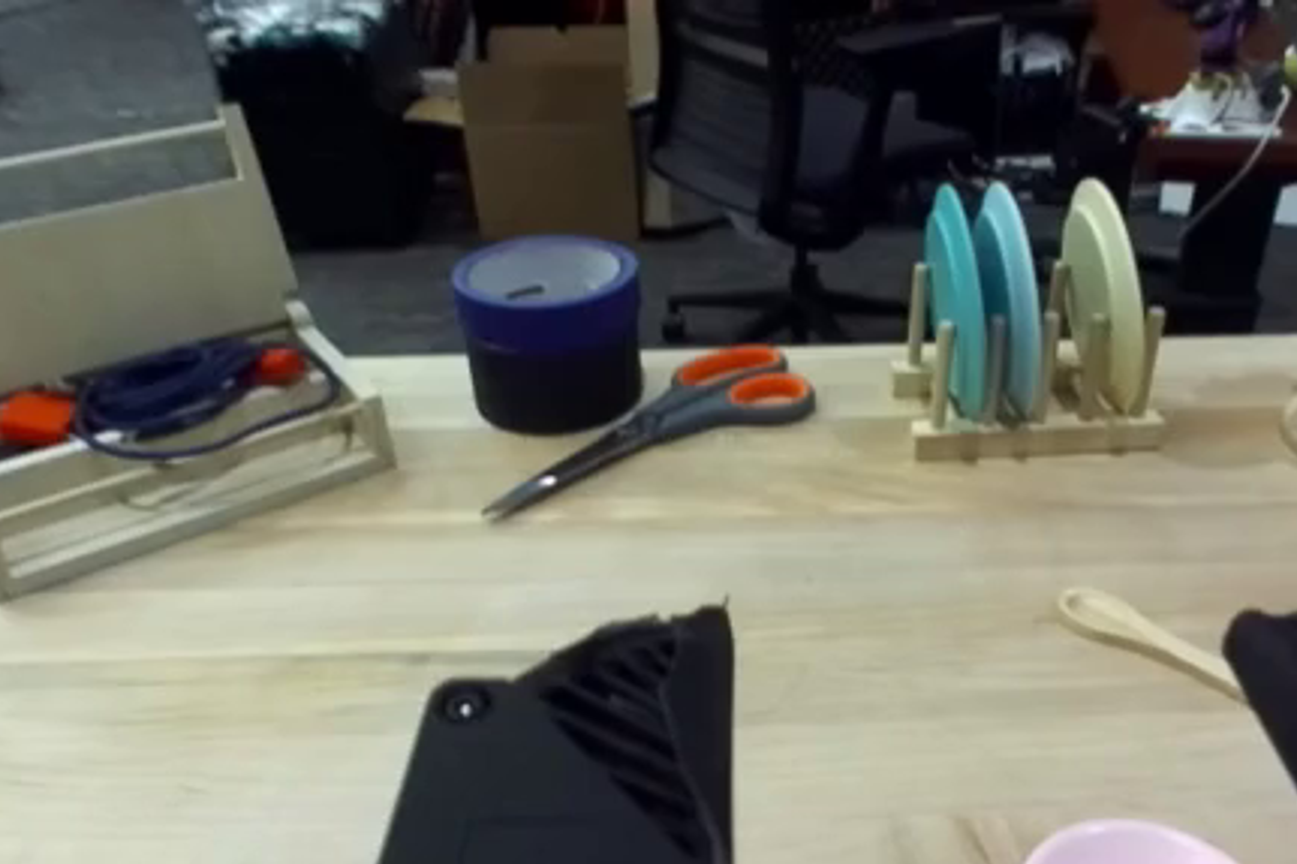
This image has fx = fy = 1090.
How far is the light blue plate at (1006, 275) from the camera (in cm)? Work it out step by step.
Actual size ≈ 10.9 cm
Opposite edges: (996, 184), (1024, 414)
Size in pixels = sqrt((1024 - 996)^2 + (414 - 184)^2) = 232 px
Distance from the camera = focal length * actual size / size in pixels = 1090 * 10.9 / 232 = 51.2 cm
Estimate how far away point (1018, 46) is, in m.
3.471
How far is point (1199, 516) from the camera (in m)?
0.512
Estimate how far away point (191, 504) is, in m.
0.517
